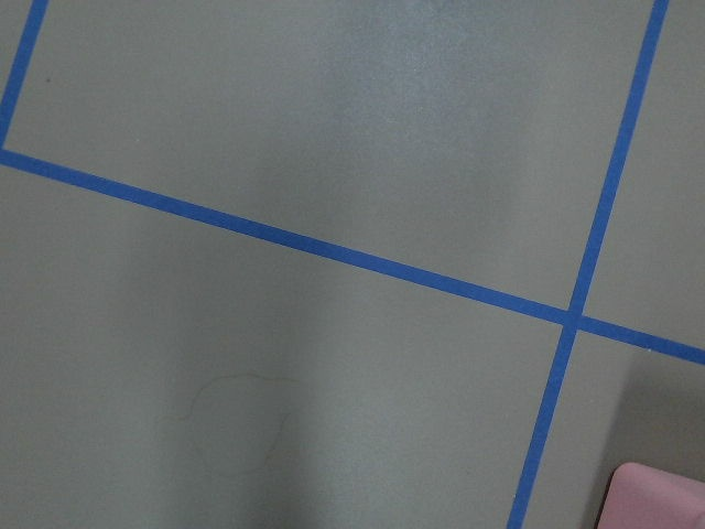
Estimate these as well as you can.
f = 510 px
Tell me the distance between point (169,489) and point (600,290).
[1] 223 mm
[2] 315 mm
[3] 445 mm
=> 2
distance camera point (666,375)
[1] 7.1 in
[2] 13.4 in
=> 2
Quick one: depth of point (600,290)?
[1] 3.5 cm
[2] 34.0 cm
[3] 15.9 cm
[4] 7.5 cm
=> 2
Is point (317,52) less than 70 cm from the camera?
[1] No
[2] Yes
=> 2
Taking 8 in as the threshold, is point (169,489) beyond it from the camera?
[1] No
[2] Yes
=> 2
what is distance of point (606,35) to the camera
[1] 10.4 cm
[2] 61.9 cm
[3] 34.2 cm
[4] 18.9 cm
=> 3
